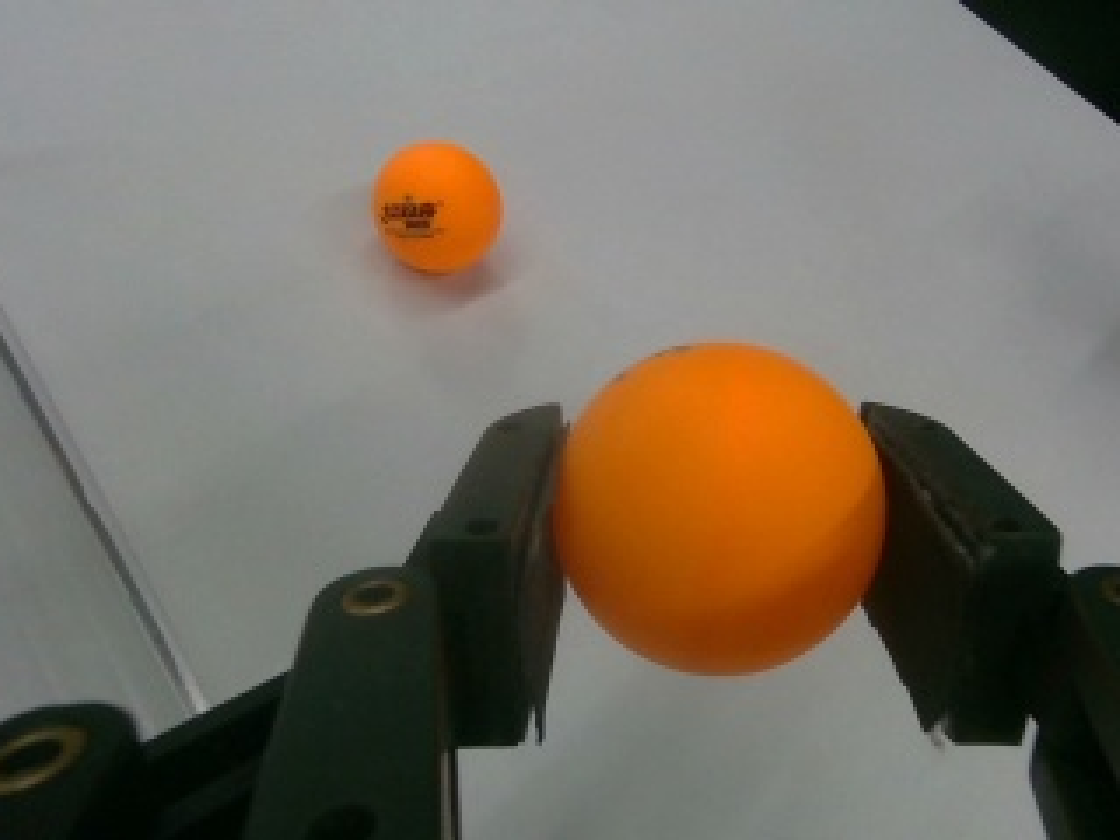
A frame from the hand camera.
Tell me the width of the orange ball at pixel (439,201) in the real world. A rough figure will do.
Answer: 4 centimeters.
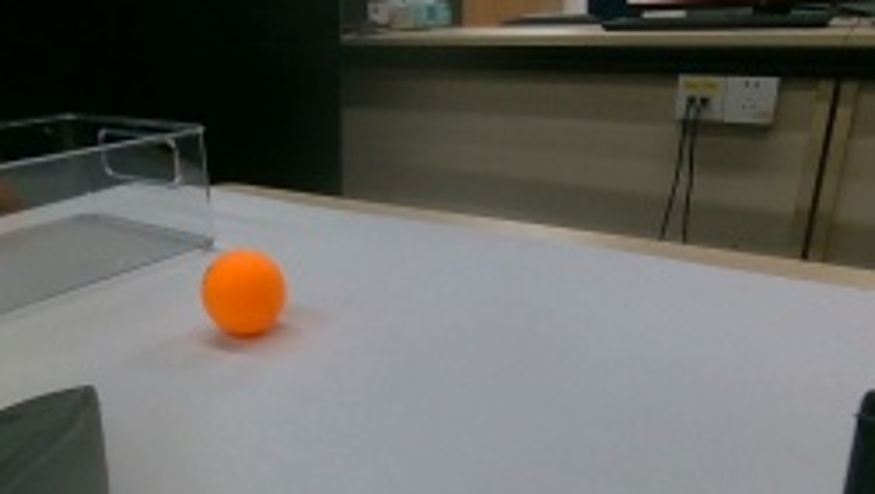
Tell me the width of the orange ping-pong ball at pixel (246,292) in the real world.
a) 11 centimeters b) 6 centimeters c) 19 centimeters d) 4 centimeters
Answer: d)
